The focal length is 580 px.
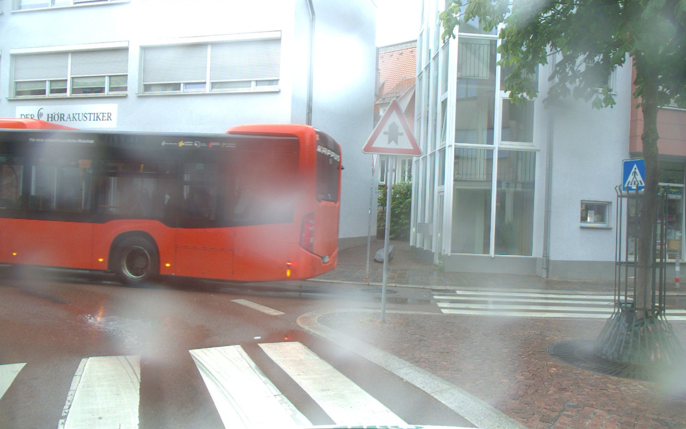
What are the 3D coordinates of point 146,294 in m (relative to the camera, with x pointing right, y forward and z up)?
(-3.52, 10.07, -1.39)

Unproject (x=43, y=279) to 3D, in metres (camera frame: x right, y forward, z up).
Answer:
(-5.77, 10.91, -1.24)

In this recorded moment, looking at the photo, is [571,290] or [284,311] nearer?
[284,311]

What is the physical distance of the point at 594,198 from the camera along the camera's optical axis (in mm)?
15670

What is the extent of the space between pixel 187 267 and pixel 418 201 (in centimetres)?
1196

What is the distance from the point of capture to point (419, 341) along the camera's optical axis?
7.00 m

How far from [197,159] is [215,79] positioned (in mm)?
6820

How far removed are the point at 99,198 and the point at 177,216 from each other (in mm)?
1459

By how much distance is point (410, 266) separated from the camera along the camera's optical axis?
16984 mm

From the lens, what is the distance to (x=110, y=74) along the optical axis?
58.6 feet

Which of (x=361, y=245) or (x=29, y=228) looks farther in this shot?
(x=361, y=245)

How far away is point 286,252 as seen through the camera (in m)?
10.2

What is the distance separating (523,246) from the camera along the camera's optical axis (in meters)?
17.8

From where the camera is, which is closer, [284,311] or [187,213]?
[284,311]

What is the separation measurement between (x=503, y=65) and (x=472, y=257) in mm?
8676

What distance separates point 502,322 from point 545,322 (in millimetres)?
652

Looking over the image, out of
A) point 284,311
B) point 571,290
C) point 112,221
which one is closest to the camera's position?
point 284,311

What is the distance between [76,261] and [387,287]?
638cm

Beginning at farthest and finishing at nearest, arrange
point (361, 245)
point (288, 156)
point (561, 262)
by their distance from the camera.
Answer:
point (361, 245) > point (561, 262) > point (288, 156)

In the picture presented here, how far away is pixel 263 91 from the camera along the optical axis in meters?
16.2

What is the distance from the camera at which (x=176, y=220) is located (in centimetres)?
1058

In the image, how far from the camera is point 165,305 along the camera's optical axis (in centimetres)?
904

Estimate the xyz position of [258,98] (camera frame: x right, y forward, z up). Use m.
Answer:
(-2.50, 16.07, 2.99)
